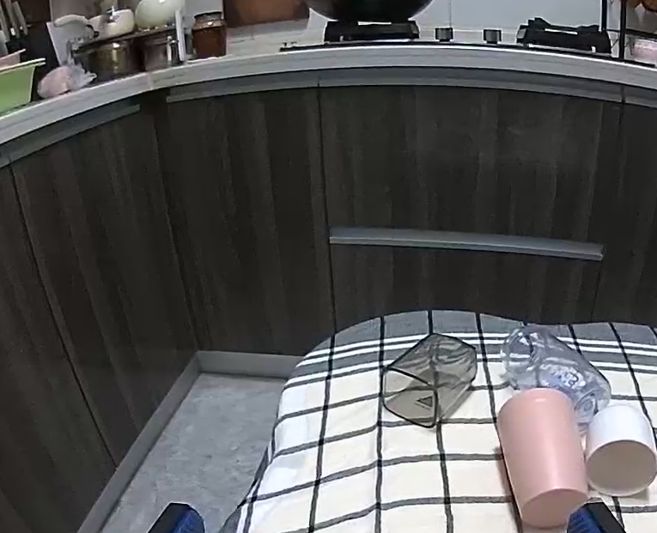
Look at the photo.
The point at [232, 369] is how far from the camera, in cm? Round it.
138 centimetres
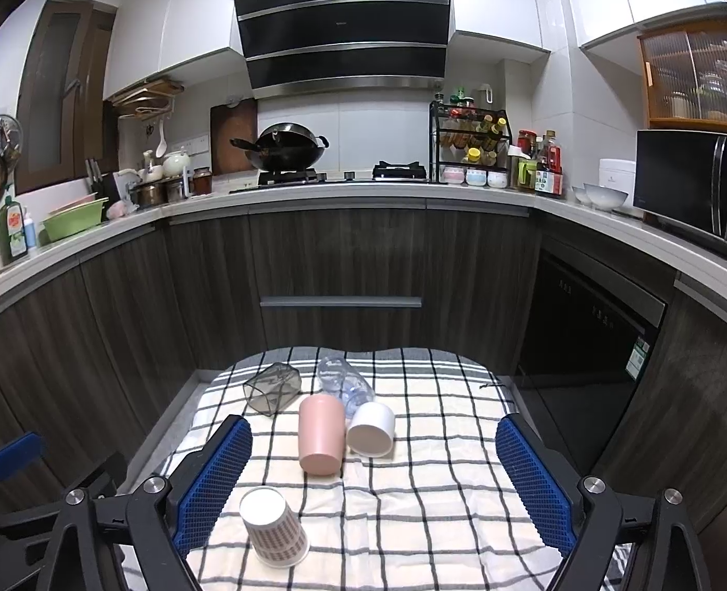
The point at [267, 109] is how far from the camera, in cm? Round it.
137 centimetres
